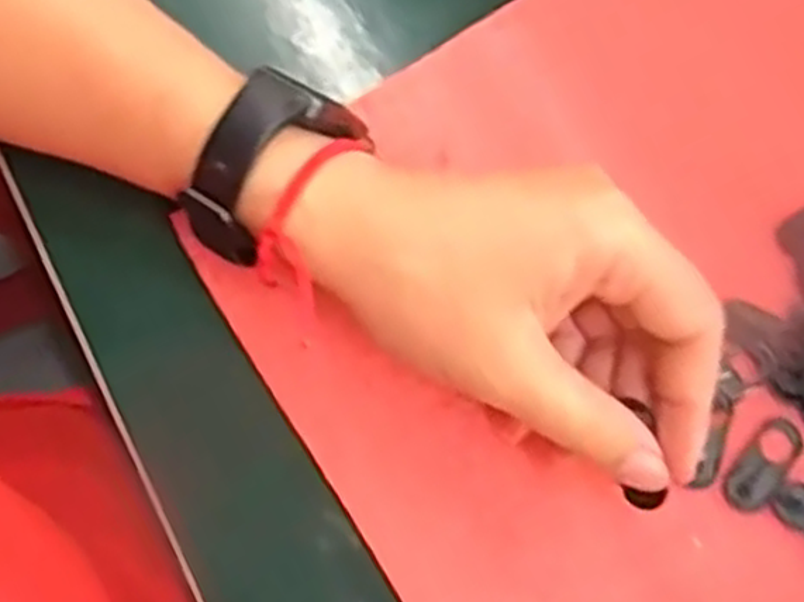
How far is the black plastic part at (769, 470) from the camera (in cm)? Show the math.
Endpoints: (792, 422), (735, 509)
Actual size ≈ 3.2 cm
Size in pixels = sqrt((792 - 735)^2 + (509 - 422)^2) = 104 px
Focal length ≈ 960 px
Distance = focal length * actual size / size in pixels = 960 * 3.2 / 104 = 29.5 cm
